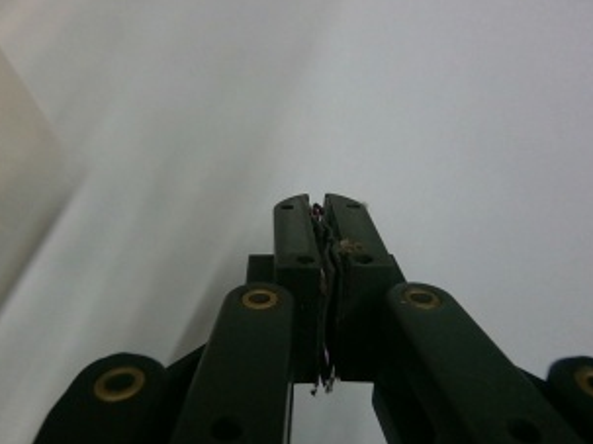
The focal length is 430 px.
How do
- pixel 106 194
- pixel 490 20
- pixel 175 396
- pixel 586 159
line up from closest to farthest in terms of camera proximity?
pixel 175 396 < pixel 106 194 < pixel 586 159 < pixel 490 20

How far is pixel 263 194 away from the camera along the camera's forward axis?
0.476 ft

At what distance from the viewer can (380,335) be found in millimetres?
81

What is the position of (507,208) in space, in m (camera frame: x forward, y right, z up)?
(0.151, 0.073, 0.005)

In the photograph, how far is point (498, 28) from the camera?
0.609 ft

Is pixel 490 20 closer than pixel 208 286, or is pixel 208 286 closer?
pixel 208 286

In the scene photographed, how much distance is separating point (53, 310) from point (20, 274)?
0.016m

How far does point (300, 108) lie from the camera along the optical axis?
161 millimetres

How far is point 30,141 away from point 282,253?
11.4 cm

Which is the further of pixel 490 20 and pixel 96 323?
pixel 490 20

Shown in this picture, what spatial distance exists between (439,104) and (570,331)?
90mm

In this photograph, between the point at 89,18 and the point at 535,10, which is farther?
the point at 535,10

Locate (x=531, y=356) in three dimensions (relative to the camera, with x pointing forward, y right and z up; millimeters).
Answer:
(132, 71, -41)

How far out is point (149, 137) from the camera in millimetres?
150

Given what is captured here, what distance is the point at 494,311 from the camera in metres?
0.136

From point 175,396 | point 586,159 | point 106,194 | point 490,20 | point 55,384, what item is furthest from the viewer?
point 490,20

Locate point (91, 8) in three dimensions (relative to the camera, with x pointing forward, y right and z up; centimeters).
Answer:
(17.2, -8.6, 9.0)

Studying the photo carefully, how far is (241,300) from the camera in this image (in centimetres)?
7.4

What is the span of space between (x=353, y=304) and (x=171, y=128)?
0.104 meters

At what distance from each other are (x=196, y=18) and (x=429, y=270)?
0.137 m

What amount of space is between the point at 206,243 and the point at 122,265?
2.7cm

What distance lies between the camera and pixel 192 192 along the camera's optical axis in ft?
0.470

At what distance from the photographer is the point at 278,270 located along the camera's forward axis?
0.081 metres
